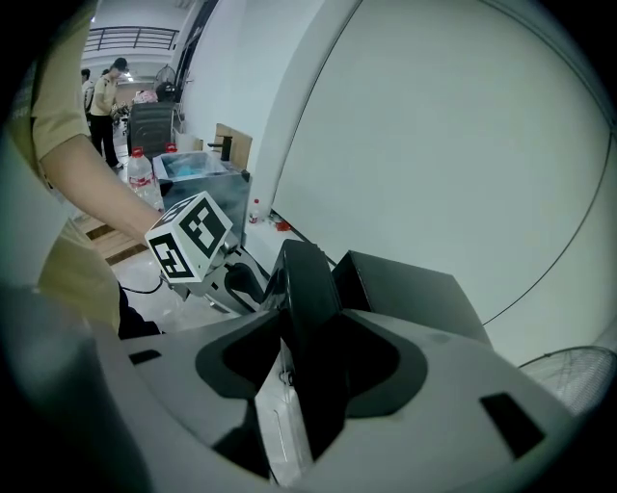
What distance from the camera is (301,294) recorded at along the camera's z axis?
4.29 inches

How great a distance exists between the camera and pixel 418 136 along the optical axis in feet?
1.594

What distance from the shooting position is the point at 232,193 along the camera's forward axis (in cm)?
82.7

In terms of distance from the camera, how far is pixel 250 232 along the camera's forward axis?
1153mm

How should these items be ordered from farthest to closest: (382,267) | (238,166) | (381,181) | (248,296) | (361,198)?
1. (238,166)
2. (361,198)
3. (381,181)
4. (248,296)
5. (382,267)

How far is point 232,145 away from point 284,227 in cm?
75.5

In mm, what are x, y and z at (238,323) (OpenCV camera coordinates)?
(-45, 52, 79)

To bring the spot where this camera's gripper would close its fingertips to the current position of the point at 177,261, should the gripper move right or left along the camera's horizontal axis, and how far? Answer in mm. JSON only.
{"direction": "left", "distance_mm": 131}

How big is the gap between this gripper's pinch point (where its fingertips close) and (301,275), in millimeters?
27

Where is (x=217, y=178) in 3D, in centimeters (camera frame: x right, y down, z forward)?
(-50.8, -34.0, 68.0)

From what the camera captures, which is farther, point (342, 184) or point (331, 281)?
point (342, 184)

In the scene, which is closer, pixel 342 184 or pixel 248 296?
pixel 248 296

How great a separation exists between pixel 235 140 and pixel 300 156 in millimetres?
485

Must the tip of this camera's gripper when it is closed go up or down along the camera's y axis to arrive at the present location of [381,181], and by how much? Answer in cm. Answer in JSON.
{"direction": "up", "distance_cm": 35.5}

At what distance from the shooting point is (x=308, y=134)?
31.03 inches

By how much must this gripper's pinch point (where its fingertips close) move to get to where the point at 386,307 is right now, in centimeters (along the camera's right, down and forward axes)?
(8.2, 1.4, 2.2)

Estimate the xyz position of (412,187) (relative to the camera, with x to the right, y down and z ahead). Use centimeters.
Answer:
(48.2, -25.6, 59.1)

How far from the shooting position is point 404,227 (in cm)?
67.3

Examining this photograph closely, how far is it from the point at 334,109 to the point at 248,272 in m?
0.924

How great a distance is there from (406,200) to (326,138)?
1.841ft

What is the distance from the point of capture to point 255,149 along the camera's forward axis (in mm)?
780

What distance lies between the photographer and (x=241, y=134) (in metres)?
0.794

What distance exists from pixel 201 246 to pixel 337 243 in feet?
2.817

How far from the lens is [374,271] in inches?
6.01

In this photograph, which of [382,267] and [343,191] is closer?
[382,267]

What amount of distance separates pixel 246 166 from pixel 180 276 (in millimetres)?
954

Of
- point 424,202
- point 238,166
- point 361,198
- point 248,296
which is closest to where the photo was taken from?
point 248,296
